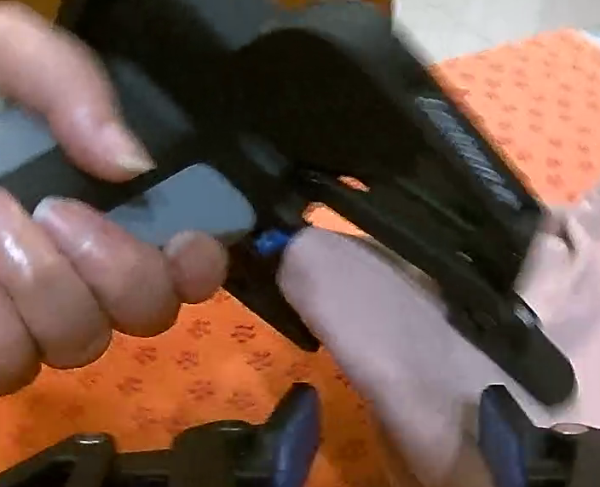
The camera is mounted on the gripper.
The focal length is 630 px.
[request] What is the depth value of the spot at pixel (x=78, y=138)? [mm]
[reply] That's 139 mm.
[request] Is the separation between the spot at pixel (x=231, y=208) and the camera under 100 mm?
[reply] no
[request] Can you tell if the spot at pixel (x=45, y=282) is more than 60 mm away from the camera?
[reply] yes
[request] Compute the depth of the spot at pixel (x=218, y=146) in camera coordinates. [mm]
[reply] Maybe 169 mm.
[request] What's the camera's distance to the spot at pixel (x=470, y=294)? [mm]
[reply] I'd say 170 mm.
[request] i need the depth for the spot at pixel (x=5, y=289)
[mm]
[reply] Roughly 132 mm.
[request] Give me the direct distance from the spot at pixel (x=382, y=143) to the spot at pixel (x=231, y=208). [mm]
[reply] Roughly 45 mm.
